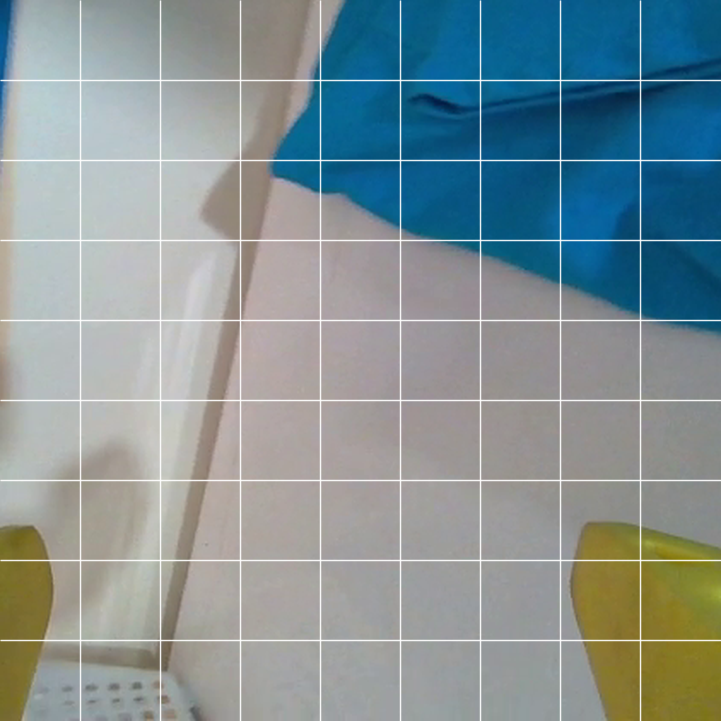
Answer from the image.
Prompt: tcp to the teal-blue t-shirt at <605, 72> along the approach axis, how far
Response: About 11.2 cm.

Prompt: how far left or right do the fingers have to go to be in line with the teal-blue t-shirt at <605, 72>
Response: 7.7 cm right.

